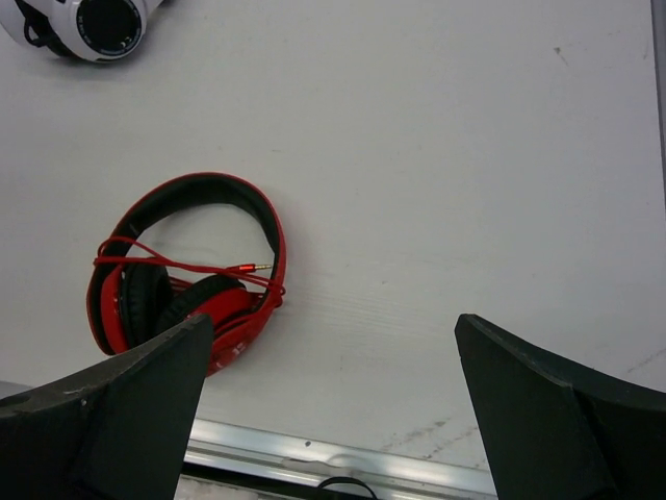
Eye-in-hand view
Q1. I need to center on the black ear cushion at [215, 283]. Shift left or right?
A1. Left, that's it.

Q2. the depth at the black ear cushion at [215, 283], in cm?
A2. Close to 32.3 centimetres.

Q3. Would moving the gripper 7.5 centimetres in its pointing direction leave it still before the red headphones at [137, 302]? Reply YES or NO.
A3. YES.

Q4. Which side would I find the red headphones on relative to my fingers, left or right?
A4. From what I can see, left.

